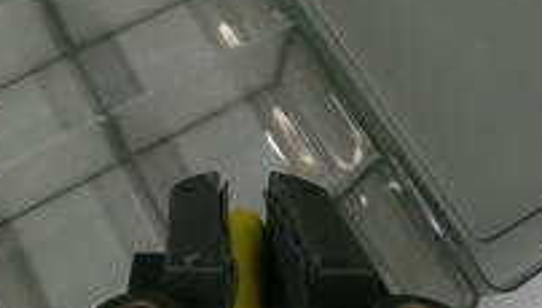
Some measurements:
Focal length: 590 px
### How much more distant than point <248, 239> is the organiser box at <20, 84>, in centimeters?
12.0cm

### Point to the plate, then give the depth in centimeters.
No plate in view

### Give a pixel on the hinged lid, and its distance along the optical axis in centimeters.
<476, 57>, 23.3cm

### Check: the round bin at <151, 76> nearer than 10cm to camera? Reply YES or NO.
Can't see any round bin

### Can you tell how far point <197, 135> is from the camera, in centimeters?
21.2cm

